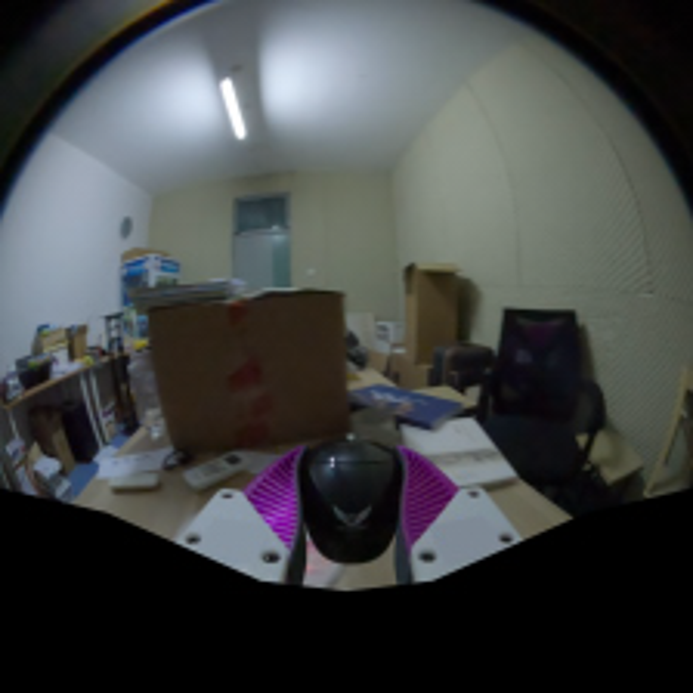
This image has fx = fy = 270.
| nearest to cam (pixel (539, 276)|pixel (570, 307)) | Pixel (570, 307). |
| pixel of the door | (264, 239) |
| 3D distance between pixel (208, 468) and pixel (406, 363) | 208 cm. |
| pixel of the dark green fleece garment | Dark green fleece garment not found. |
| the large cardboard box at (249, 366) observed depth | 51 cm. |
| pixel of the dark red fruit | Not in frame. |
